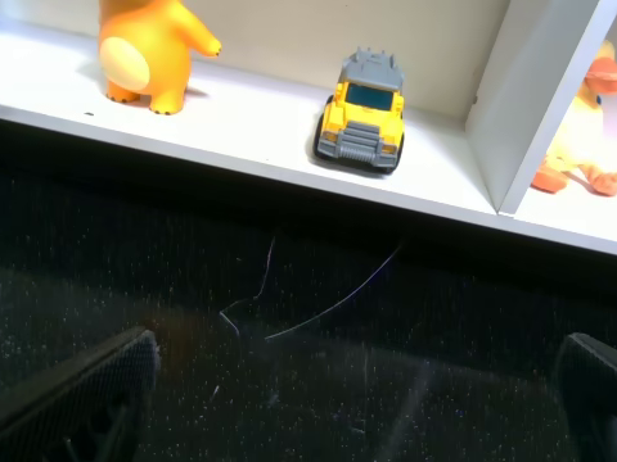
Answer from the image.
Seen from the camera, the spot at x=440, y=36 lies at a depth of 40.2cm.
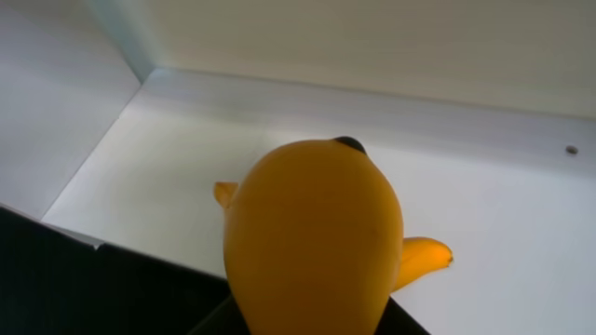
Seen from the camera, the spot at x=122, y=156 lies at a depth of 28.1cm.
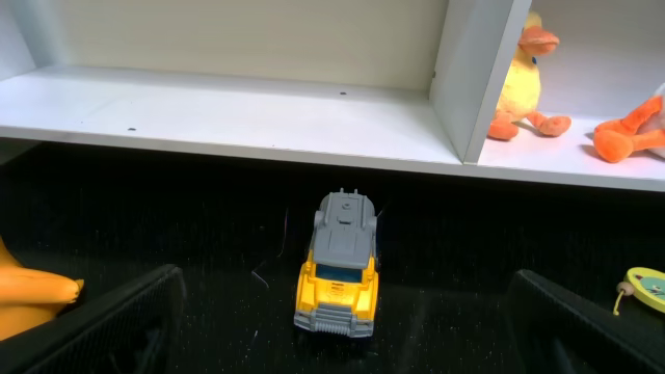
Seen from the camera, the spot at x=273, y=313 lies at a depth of 26.2cm.
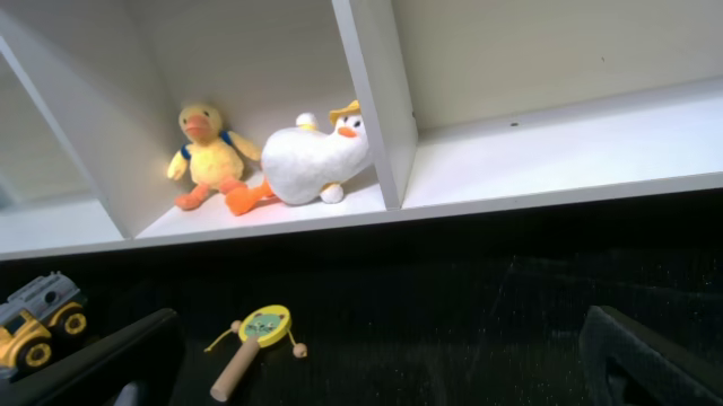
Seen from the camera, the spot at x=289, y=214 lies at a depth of 36.3cm.
